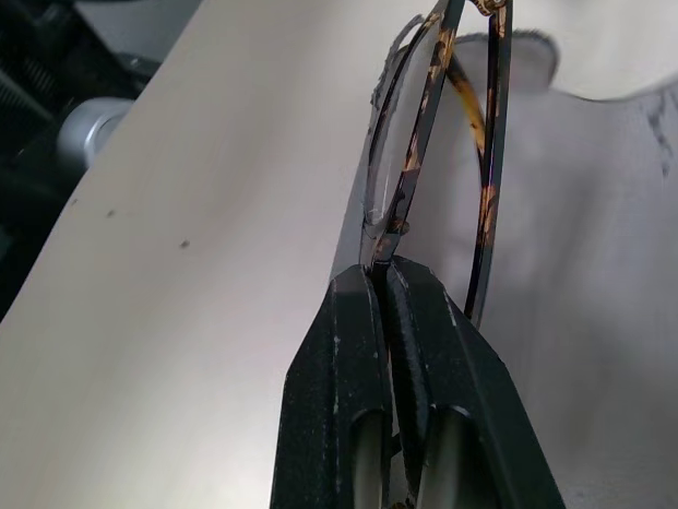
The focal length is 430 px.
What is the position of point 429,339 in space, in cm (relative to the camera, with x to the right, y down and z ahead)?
(1.4, 1.3, 6.7)

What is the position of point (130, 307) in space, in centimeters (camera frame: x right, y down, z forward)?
(-7.8, 2.0, 15.9)

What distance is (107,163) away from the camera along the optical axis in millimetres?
189

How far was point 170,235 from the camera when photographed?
0.547ft

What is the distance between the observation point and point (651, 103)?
0.478 ft

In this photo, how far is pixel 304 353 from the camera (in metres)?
0.069

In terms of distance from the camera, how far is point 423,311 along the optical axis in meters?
0.072

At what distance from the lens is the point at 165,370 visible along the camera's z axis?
0.146 meters

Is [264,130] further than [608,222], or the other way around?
[264,130]

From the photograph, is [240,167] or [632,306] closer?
[632,306]

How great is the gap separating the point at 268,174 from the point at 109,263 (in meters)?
0.072

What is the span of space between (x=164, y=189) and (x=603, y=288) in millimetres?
161

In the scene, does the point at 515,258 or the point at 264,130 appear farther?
the point at 264,130

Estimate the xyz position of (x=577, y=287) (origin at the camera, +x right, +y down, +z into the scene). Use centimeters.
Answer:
(7.0, 1.0, 12.7)

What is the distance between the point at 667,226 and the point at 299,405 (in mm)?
129

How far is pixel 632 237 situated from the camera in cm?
13.0

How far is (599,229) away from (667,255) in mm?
19

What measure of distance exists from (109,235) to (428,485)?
15.8cm

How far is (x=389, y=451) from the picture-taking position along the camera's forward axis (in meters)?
0.062

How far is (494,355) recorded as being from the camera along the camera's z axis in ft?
0.223
